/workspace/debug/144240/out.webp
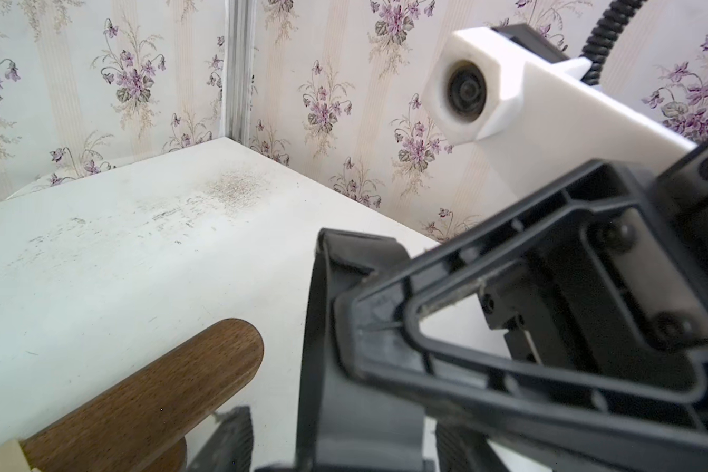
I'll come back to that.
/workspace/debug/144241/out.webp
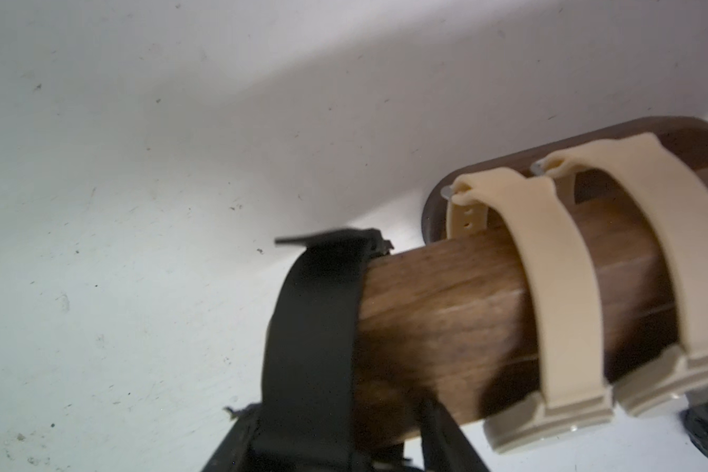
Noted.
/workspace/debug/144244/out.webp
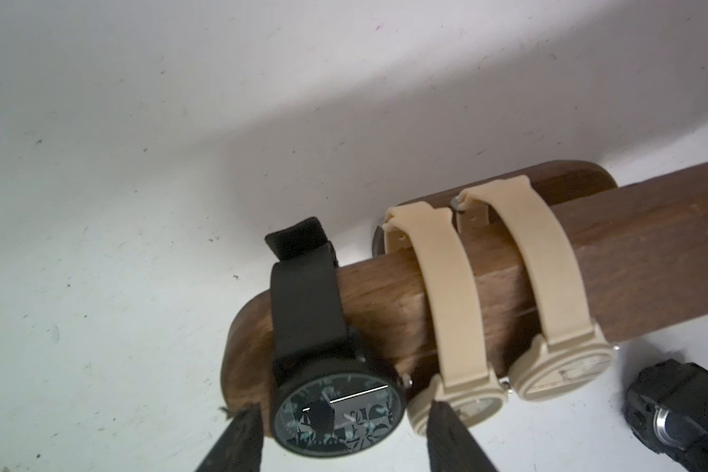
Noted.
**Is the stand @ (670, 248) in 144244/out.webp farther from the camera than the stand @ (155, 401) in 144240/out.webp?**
nope

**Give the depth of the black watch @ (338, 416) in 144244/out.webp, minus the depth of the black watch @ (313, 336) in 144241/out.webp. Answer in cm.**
2.1 centimeters

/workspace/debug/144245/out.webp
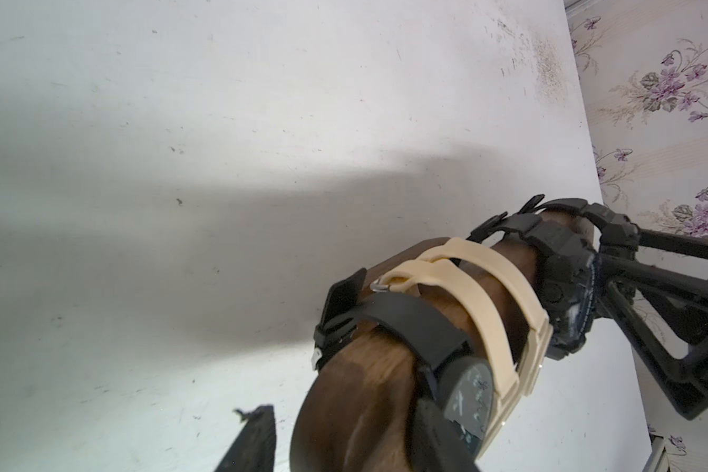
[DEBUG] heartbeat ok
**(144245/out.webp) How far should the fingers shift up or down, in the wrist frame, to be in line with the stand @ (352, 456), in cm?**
down: 0.3 centimeters

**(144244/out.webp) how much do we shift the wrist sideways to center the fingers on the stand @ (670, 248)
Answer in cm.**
right: 10.3 centimeters

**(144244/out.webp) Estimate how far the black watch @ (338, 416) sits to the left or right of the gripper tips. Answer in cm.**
left: 0.3 centimeters

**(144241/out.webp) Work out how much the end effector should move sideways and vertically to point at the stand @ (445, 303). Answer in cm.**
right: 2.2 centimeters, then up: 3.7 centimeters

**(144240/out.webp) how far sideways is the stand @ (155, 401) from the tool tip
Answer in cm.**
left: 12.5 centimeters

